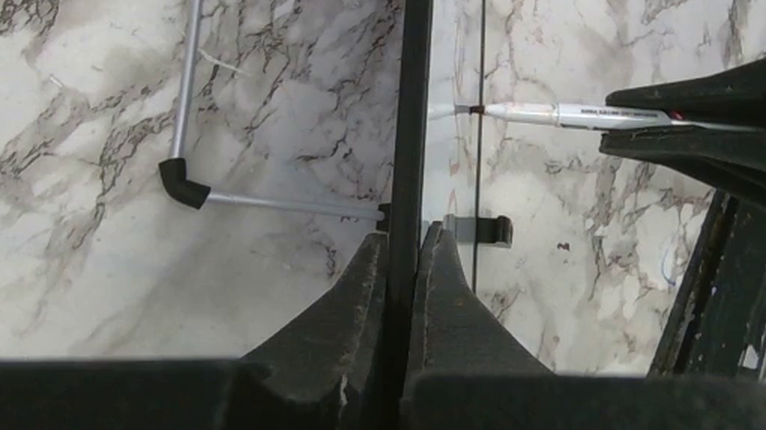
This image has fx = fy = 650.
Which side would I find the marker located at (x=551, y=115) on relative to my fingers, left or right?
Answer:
right
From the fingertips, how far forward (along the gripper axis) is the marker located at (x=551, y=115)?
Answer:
10.0 centimeters
